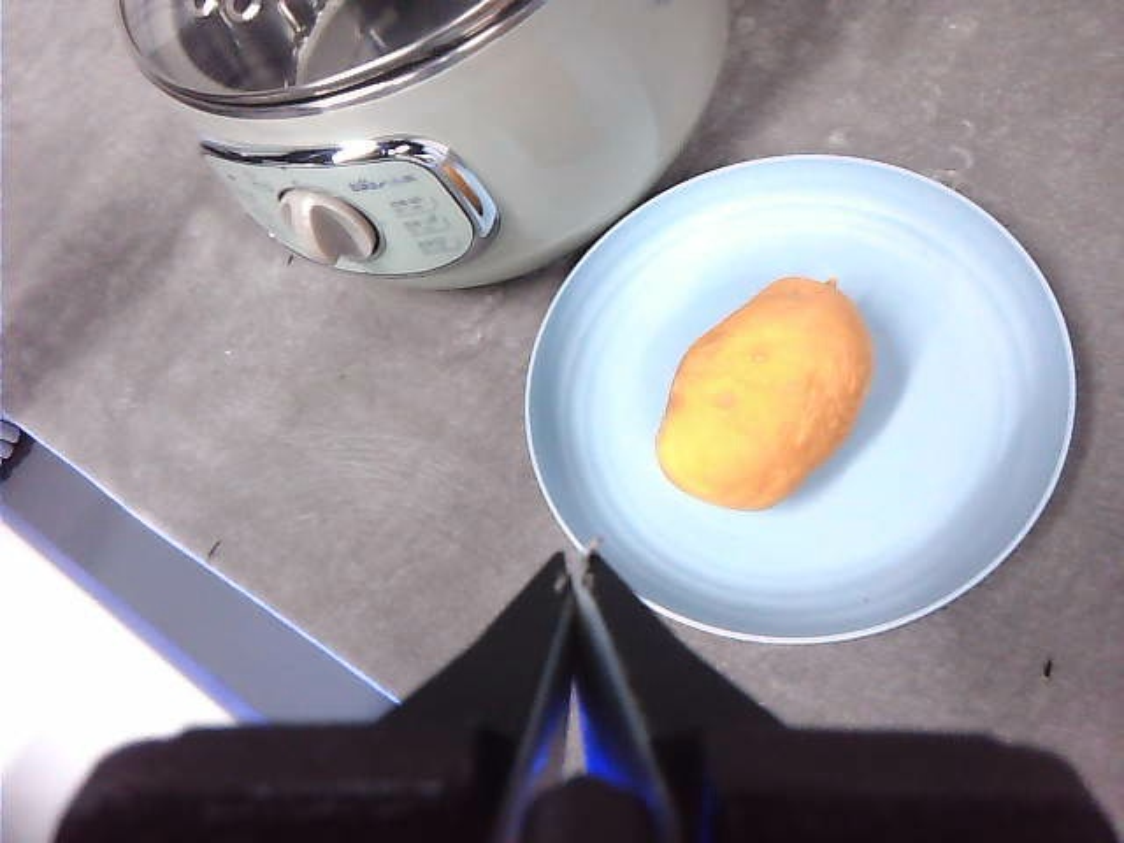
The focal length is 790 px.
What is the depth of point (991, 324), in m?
0.305
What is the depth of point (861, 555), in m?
0.290
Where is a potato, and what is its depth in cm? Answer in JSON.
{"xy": [766, 396], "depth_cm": 26.6}
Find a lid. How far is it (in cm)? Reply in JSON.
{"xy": [220, 53], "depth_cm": 34.5}
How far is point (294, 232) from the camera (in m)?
0.323
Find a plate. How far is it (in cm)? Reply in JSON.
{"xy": [945, 469], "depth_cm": 29.3}
